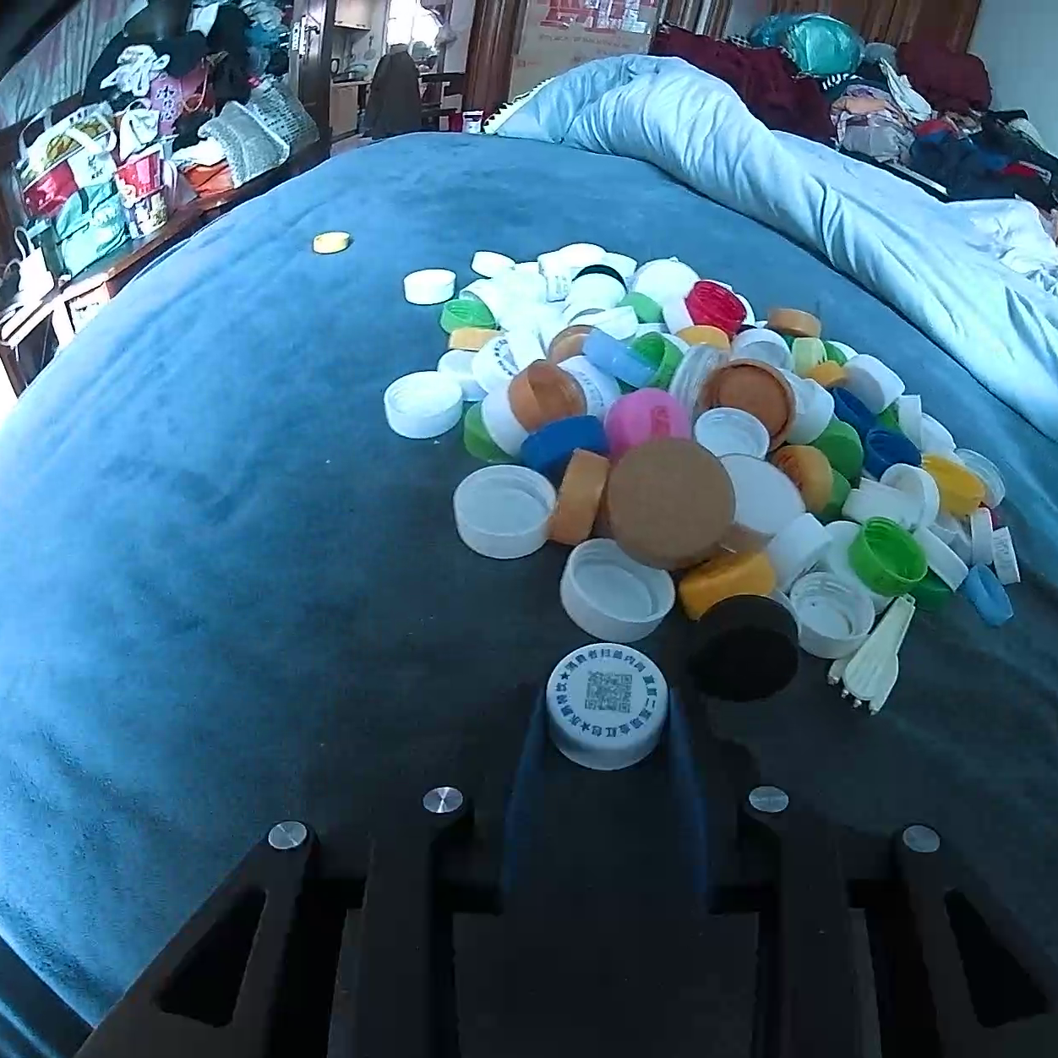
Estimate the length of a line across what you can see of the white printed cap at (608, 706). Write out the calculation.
Real size: about 2.8 cm
Edge pixels: (546, 706), (668, 706)
Apparent size = 668 - 546 = 122 px
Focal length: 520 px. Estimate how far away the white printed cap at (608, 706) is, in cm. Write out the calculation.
Depth = focal length * real size / apparent size = 520 * 2.8 / 122 = 11.9 cm
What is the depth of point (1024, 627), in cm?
19.1
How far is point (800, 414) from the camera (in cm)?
20.3
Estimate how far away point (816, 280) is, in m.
0.48
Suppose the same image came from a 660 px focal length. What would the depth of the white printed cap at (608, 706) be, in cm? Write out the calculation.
Depth = focal length * real size / apparent size = 660 * 2.8 / 122 = 15.1 cm
